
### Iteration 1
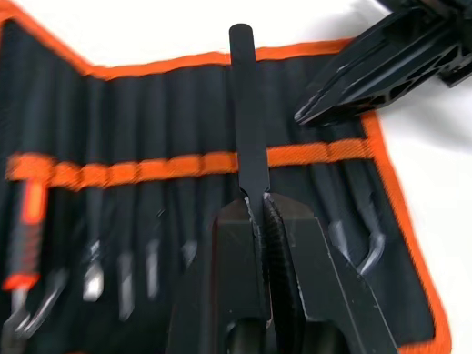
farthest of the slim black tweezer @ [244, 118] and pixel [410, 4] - pixel [410, 4]
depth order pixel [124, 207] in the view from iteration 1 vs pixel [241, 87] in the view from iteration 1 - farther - pixel [124, 207] in the view from iteration 1
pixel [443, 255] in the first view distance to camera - 6.1 inches

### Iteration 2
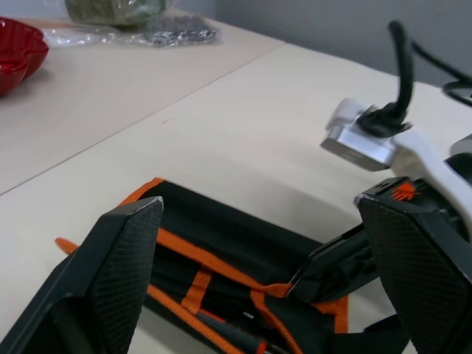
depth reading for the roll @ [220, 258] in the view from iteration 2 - 7.7 inches
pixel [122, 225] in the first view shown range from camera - 6.3 inches

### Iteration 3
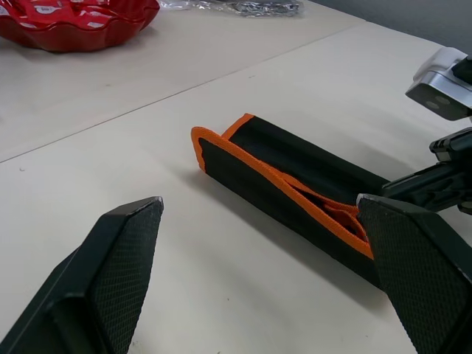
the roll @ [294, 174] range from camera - 9.4 inches
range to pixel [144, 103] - 13.0 inches
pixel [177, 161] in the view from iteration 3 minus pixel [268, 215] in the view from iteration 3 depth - 1.5 inches

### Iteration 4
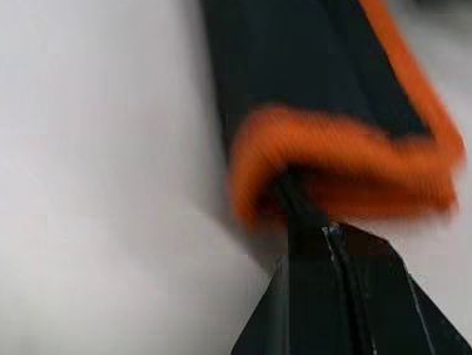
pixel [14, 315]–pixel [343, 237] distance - 2.9 inches
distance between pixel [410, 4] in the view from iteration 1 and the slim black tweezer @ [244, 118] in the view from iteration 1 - 4.3 inches
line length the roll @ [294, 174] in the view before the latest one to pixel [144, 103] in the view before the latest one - 7.6 inches
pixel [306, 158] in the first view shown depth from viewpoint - 6.8 inches
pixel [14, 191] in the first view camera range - 5.6 inches
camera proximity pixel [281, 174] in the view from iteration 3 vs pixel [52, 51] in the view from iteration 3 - pixel [281, 174] in the view from iteration 3
